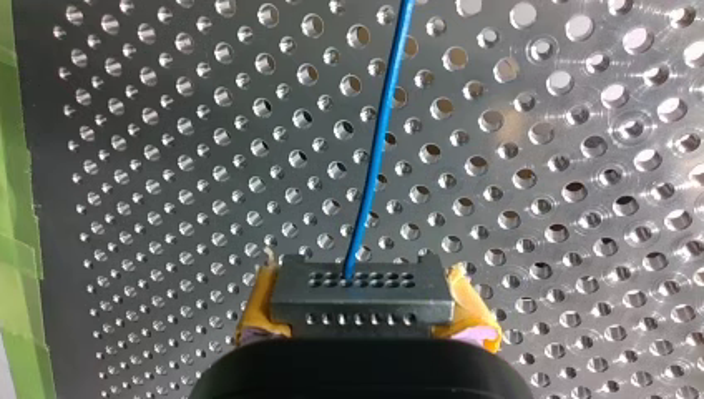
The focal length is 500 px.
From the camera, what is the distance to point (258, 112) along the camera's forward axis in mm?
234

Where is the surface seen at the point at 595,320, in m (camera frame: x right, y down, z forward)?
(0.109, 0.048, 0.228)

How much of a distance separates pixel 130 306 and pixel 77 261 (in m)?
0.04

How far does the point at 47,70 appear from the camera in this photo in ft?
0.85

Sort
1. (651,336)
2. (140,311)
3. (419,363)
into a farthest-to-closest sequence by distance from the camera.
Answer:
(140,311) > (651,336) > (419,363)

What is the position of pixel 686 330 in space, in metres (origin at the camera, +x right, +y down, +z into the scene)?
(0.144, 0.050, 0.217)

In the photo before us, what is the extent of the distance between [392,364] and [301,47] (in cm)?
16.7

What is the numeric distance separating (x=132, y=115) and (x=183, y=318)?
5.06 inches

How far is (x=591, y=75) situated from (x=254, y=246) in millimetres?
179

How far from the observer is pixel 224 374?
7.8cm

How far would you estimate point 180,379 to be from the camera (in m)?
0.34

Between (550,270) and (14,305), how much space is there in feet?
1.19

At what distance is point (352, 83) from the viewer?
0.705 feet

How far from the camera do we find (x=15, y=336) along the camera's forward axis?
1.243 feet

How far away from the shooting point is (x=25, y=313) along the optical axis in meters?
0.36

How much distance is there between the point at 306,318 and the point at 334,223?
0.13m

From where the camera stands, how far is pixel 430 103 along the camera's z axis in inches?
8.17

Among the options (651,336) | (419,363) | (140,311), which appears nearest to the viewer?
(419,363)

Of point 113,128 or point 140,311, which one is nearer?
point 113,128

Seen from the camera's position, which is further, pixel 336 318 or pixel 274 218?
pixel 274 218

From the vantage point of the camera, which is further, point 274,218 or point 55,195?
point 55,195

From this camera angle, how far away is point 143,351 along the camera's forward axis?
0.34m

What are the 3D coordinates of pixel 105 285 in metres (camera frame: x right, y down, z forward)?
(-0.160, 0.046, 0.323)
